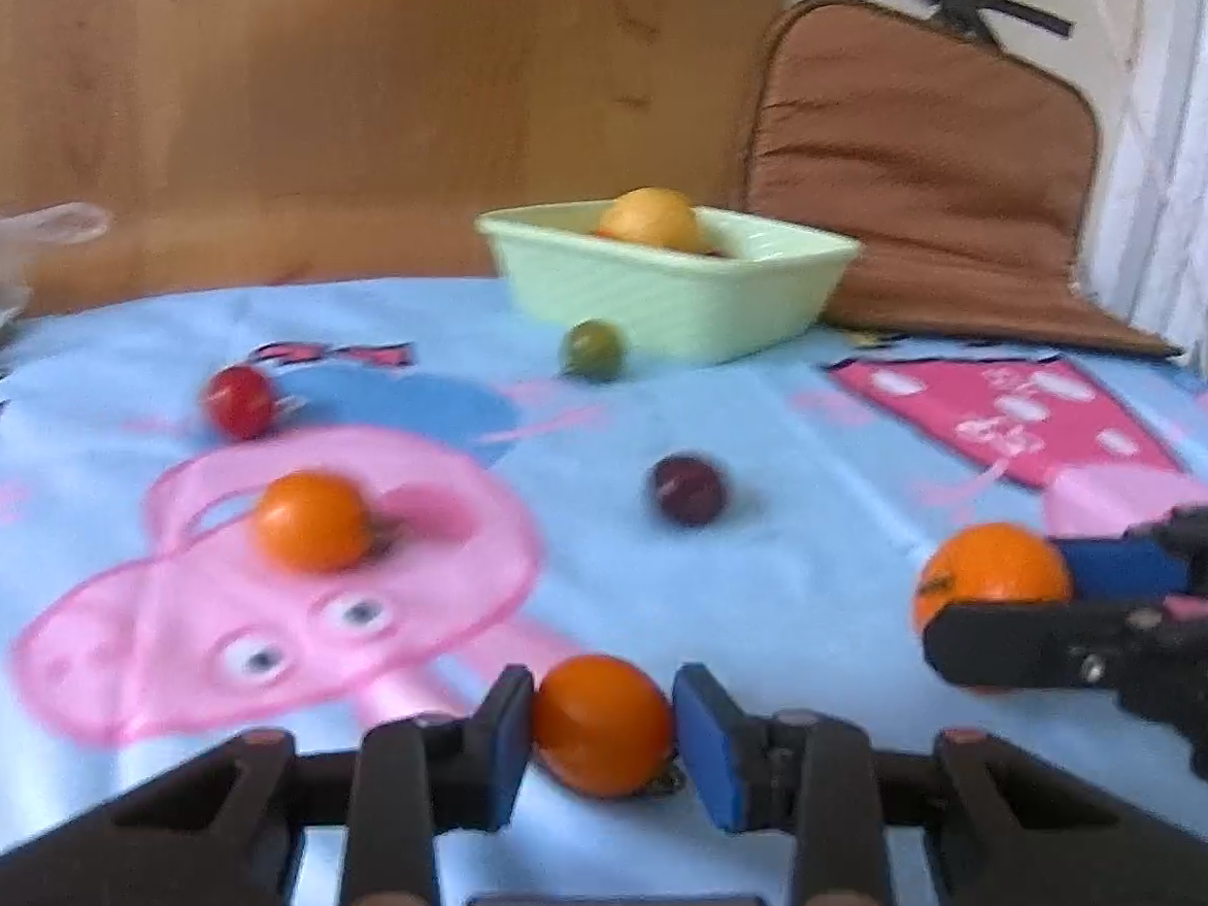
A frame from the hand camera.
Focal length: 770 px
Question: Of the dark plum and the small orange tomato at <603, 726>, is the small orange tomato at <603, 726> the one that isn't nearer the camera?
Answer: no

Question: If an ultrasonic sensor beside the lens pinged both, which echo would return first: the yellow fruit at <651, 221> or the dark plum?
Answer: the dark plum

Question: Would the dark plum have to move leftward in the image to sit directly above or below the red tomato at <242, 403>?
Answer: yes

